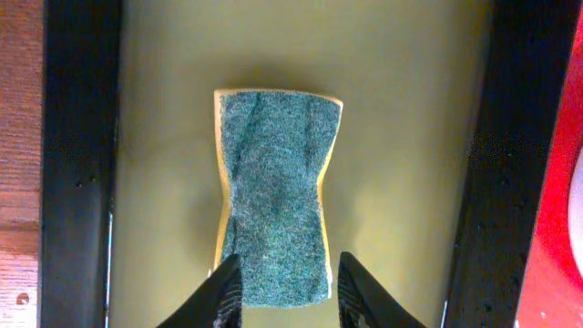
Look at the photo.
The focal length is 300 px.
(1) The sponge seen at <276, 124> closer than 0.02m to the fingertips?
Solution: No
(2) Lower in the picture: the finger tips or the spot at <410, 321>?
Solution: The spot at <410, 321>
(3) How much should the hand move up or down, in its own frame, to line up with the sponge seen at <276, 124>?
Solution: Up: 0.034m
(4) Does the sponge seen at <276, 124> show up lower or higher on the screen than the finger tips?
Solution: Higher
